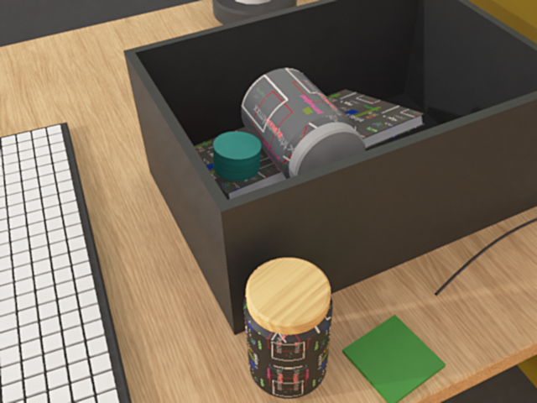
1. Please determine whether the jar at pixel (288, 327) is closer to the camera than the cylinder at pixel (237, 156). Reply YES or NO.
YES
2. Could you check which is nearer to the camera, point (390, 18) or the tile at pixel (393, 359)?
the tile at pixel (393, 359)
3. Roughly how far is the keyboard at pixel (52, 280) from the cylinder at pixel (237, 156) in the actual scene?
23.2 centimeters
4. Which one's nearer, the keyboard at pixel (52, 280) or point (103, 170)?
the keyboard at pixel (52, 280)
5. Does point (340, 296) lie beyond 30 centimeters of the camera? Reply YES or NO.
YES
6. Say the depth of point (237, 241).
48.0 centimeters
